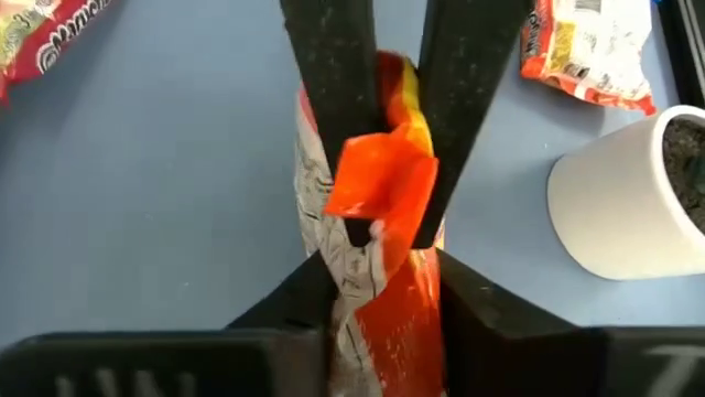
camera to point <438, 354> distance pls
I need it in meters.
Depth: 0.075 meters.
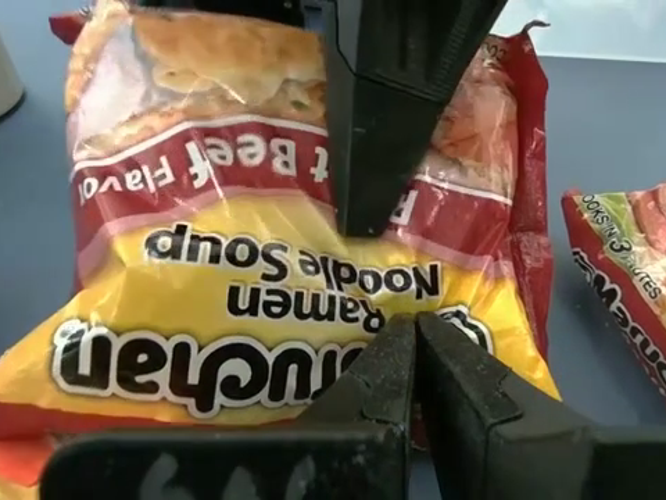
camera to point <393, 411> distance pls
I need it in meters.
Depth: 0.061 meters.
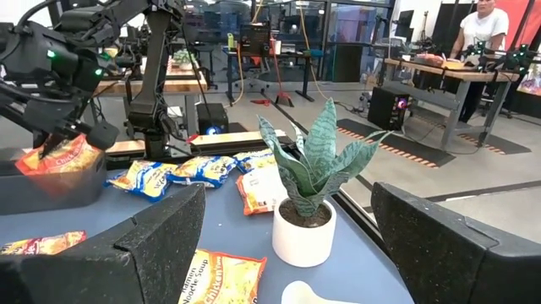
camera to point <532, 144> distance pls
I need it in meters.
Depth: 3.111 meters.
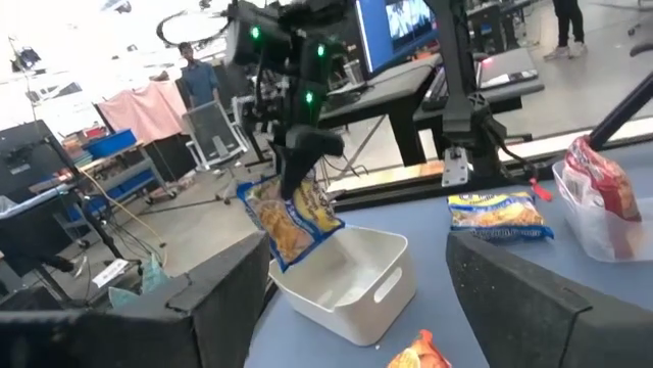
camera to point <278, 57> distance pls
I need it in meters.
Depth: 0.388 meters.
